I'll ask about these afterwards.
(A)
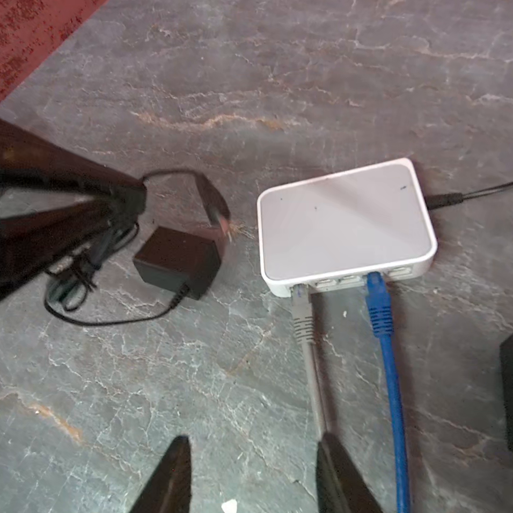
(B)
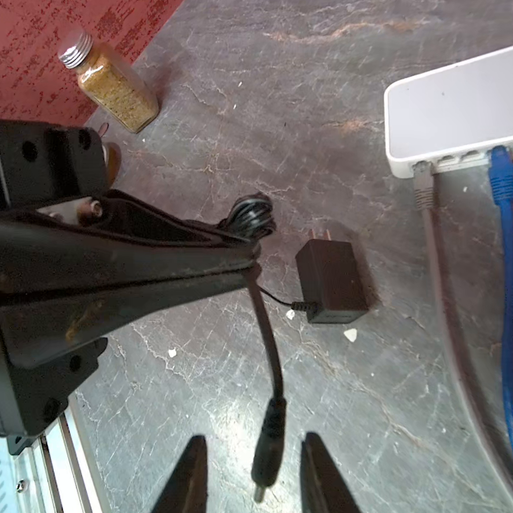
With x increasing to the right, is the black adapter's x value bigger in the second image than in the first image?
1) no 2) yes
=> 2)
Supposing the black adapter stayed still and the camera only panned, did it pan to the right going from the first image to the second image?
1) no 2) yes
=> 1)
